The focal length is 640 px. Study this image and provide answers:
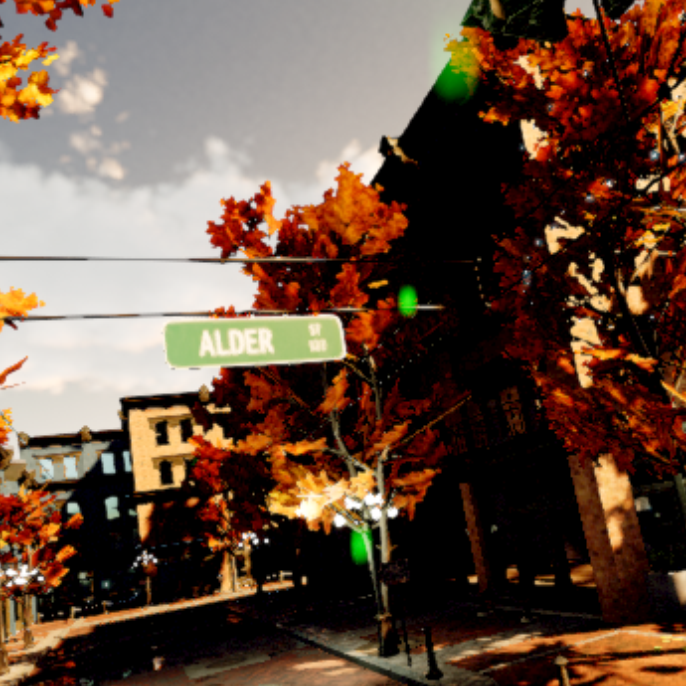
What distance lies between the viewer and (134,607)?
154 feet

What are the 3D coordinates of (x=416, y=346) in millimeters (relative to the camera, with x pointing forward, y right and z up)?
(15783, 1881, -173)

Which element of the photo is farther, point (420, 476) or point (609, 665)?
point (420, 476)

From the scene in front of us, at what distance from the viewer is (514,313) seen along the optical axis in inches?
464

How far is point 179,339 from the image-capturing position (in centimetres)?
604

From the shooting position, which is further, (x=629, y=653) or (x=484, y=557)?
(x=484, y=557)

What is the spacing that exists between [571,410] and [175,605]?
35.3m

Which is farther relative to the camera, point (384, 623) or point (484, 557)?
point (484, 557)

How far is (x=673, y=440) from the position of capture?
30.3ft

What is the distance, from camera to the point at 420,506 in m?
20.6

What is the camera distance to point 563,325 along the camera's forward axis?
11.4 metres

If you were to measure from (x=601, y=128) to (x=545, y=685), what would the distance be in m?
8.22

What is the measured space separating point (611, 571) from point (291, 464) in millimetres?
7985

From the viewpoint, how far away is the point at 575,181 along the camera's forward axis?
10.6m

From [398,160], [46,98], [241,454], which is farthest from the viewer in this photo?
[241,454]

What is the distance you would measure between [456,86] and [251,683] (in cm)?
1546

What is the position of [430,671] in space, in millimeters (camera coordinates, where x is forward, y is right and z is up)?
(10393, 1528, -5697)

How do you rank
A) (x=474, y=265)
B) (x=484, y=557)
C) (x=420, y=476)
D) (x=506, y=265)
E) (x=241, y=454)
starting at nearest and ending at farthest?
1. (x=474, y=265)
2. (x=506, y=265)
3. (x=420, y=476)
4. (x=484, y=557)
5. (x=241, y=454)

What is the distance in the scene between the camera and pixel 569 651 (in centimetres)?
1059

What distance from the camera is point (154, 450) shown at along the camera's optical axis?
47.8m

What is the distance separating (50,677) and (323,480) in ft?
42.0

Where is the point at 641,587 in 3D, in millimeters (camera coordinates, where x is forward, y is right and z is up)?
(12068, 6073, -4987)

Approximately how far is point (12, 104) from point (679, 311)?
9.93 meters
